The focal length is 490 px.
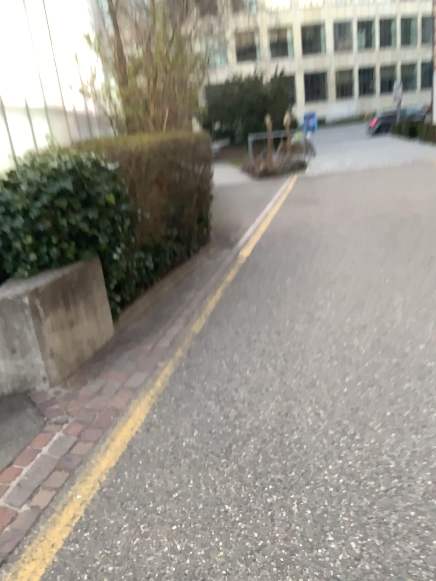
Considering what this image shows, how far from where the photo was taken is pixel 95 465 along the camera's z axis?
230cm

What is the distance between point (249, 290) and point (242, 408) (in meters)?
1.90

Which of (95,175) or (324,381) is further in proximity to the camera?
(95,175)

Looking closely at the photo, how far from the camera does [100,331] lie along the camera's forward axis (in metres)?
3.60

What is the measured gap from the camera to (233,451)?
7.40 ft

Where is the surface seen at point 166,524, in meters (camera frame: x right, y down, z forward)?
(-0.20, 0.93, 1.89)

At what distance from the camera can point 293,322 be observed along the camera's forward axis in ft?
11.8

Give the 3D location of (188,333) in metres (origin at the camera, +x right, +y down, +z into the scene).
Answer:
(-0.22, 0.37, 3.69)

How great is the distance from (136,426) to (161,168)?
2.71 meters

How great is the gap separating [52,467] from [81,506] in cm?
34

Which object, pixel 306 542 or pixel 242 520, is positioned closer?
pixel 306 542

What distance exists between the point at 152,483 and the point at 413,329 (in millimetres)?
1964

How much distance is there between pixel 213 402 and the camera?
8.89 ft

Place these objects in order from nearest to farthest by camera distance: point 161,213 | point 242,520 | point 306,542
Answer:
point 306,542, point 242,520, point 161,213

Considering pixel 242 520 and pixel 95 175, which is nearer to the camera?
pixel 242 520

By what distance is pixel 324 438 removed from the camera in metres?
2.25

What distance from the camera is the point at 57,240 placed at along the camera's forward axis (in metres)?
3.29

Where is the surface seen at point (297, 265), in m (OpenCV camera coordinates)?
(0.80, -0.19, 4.86)

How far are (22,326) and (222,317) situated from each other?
4.99ft

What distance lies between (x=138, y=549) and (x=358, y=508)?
2.72 ft

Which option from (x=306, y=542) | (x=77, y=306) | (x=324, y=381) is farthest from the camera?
(x=77, y=306)

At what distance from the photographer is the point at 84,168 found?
3.46 metres

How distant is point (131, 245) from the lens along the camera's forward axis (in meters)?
4.11
